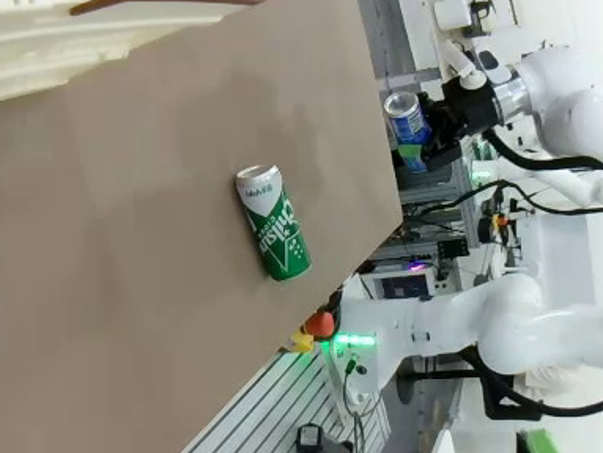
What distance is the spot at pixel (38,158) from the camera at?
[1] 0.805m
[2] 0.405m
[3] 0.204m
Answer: 2
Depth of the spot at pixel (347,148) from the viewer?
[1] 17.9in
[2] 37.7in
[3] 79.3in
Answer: 2
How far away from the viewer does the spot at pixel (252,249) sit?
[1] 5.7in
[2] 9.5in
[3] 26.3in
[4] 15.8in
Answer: 3
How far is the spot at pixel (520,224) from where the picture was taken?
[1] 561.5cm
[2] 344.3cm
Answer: 2
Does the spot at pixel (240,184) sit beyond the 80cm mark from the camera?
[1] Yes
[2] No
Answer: 2
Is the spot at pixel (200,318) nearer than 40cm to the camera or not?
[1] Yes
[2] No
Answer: 2
